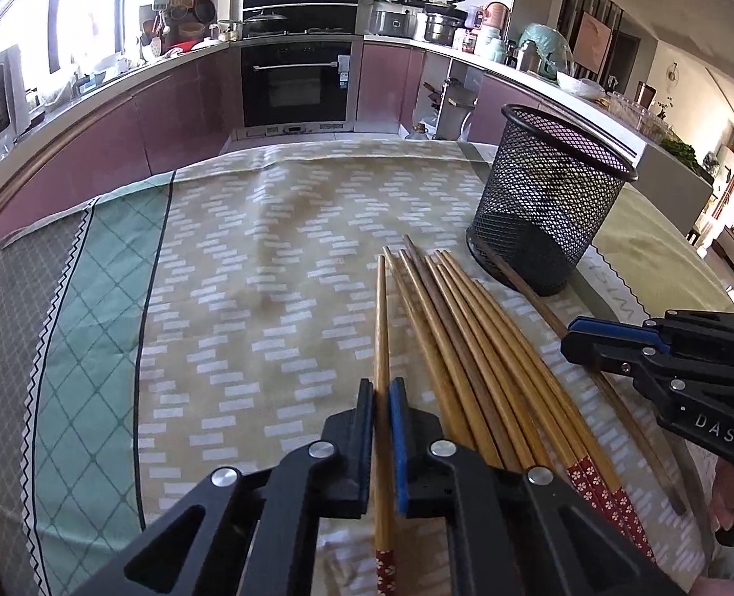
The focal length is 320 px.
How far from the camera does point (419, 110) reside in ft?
5.850

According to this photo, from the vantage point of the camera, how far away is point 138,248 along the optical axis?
17.5cm

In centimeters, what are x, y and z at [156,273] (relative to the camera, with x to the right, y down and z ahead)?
(-13.1, -1.6, 16.4)

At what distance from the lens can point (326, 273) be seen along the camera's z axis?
0.175 metres

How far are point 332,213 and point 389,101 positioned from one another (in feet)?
7.468

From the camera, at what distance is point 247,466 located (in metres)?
0.105

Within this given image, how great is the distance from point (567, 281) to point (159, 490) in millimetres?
268

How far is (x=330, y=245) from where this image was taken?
7.48 inches

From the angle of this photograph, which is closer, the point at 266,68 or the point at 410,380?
the point at 410,380

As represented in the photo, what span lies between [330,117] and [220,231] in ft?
7.393

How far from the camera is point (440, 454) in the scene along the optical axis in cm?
7.4

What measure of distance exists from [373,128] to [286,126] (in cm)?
65.8

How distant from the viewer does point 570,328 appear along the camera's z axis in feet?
0.460

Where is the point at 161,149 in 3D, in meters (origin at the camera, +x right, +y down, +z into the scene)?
(-0.743, -0.538, 0.865)

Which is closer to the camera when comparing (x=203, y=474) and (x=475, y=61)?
(x=203, y=474)

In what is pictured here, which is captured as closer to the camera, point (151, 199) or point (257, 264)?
point (257, 264)

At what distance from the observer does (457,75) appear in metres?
1.289

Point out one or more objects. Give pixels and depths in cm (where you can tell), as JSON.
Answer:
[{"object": "patterned tablecloth", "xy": [254, 283], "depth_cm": 16.4}, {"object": "black mesh cup", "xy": [543, 196]}]
